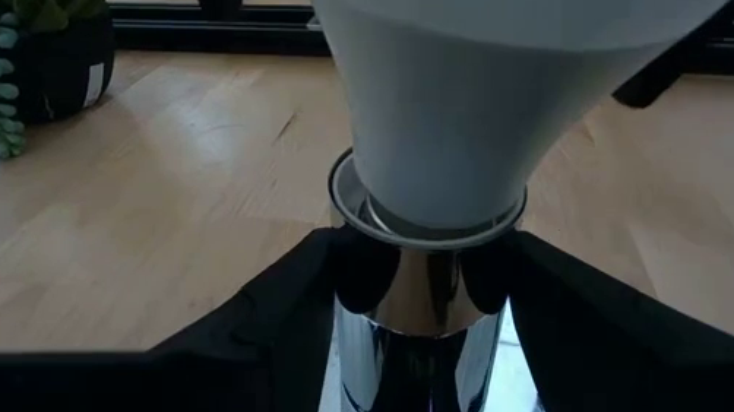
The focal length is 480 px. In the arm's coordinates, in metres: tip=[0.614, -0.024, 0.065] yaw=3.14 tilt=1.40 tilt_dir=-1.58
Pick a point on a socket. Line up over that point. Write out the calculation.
Socket: pixel (414, 326)
Spot straight below the gripper: (410, 401)
Offset right in the picture ≈ -0.003 m
Offset up in the picture ≈ -0.024 m, ignoring height (the point only appears above the landing spot because of the viewpoint)
Picture right, in the arm's axes = (cos(yaw), sin(yaw)) = (cos(3.14), sin(3.14)) = (-1.000, 0.002)
Picture up, in the arm's axes = (-sin(yaw), cos(yaw)) = (-0.002, -1.000)
Move = offset right × picture right + offset up × picture up = -0.003 × (-1.000, 0.002) + (-0.024) × (-0.002, -1.000) = (0.003, 0.024) m
Goal = tip + move = (0.614, -0.024) + (0.003, 0.024) = (0.617, 0.000) m
Distance to move = √(0.003² + 0.024²) = 0.024 m
Lined up to begin with (within 0.02 m)? 0.024 ≥ 0.02, so no
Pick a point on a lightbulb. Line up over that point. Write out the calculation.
Lightbulb: pixel (439, 92)
Spot straight below the gripper: (410, 401)
Offset right in the picture ≈ -0.002 m
Offset up in the picture ≈ -0.029 m, ignoring height (the point only appears above the landing spot because of the viewpoint)
Picture right, in the arm's axes = (cos(yaw), sin(yaw)) = (cos(3.14), sin(3.14)) = (-1.000, 0.002)
Picture up, in the arm's axes = (-sin(yaw), cos(yaw)) = (-0.002, -1.000)
Move = offset right × picture right + offset up × picture up = -0.002 × (-1.000, 0.002) + (-0.029) × (-0.002, -1.000) = (0.002, 0.029) m
Goal = tip + move = (0.614, -0.024) + (0.002, 0.029) = (0.616, 0.005) m
Distance to move = √(0.002² + 0.029²) = 0.029 m
Lined up to begin with (within 0.02 m)? 0.029 ≥ 0.02, so no
